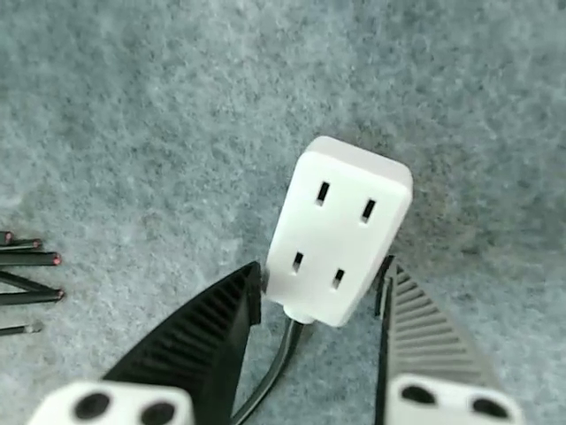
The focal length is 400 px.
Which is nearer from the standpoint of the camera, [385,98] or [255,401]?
[385,98]

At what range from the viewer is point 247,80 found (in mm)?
115

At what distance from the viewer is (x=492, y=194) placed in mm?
109

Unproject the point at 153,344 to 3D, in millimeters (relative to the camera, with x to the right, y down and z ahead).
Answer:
(-29, 29, 89)

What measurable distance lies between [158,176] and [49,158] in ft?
0.139

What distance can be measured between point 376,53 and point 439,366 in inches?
3.01

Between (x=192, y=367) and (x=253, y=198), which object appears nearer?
(x=192, y=367)

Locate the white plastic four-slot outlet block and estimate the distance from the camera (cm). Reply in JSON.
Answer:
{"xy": [338, 235], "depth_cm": 10.7}

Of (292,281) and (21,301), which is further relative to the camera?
(21,301)

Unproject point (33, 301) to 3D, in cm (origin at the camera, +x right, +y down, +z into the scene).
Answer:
(-10.0, 3.5, 16.1)

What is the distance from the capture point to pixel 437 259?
119 mm

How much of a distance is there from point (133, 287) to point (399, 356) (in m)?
0.106

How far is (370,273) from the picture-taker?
0.109 meters

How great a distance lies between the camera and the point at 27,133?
14.0cm

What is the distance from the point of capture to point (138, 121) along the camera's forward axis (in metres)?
0.128

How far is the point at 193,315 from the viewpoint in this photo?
0.325 feet

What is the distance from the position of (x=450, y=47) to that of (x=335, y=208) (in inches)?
1.93

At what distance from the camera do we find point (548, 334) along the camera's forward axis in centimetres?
11.8
